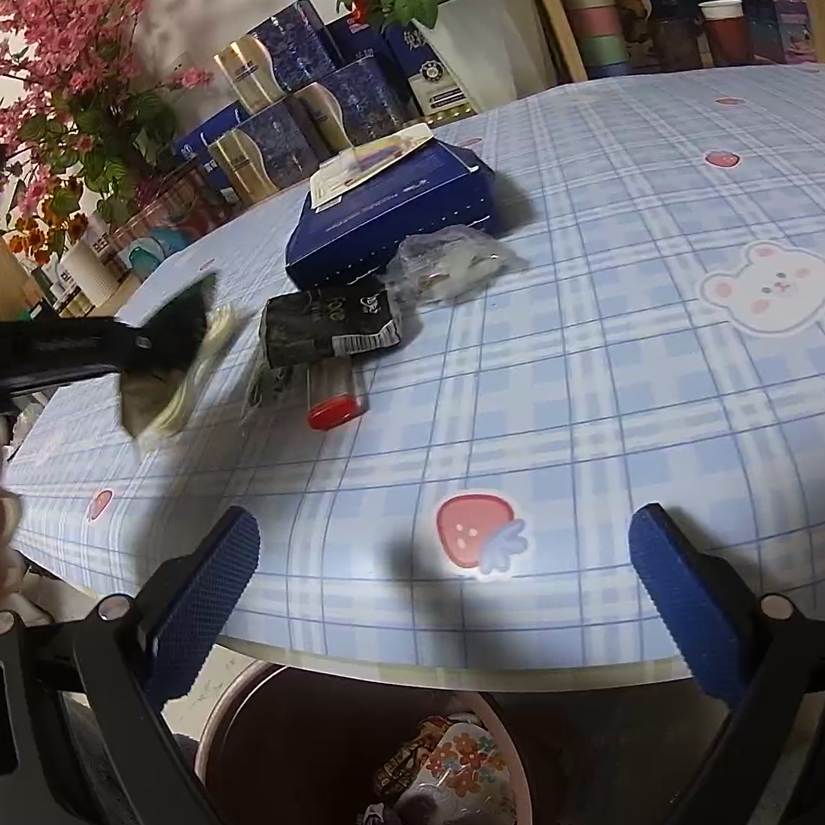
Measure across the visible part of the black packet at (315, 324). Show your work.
True span ≈ 6.4 cm
Edge pixels: (260, 336), (392, 309)
Span in pixels = √((392 − 260)² + (336 − 309)²) = 135 px
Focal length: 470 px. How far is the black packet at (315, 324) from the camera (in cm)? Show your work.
Distance = focal length × true span ÷ span in pixels = 470 × 6.4 ÷ 135 = 22.3 cm
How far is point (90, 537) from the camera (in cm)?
21.9
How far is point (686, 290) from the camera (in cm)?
16.9
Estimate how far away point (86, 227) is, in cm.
95.9
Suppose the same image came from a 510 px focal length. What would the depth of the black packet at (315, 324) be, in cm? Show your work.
Distance = focal length × true span ÷ span in pixels = 510 × 6.4 ÷ 135 = 24.2 cm
